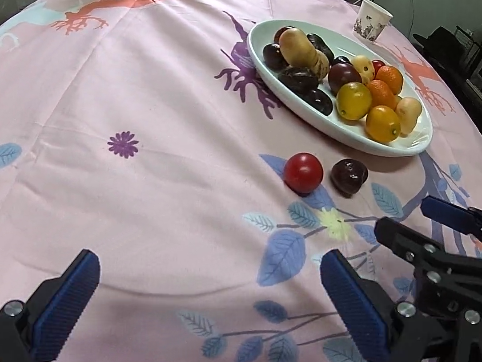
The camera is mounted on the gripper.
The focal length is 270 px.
Input: Would the red tomato at (301, 172) need a longer hook than the paper cup to pull it in to the camera?
Output: no
Input: After a pan to centre the white oval plate at (353, 134) that stops halfway, on which side of centre does the white oval plate at (353, 134) remain, left or right?
Output: right
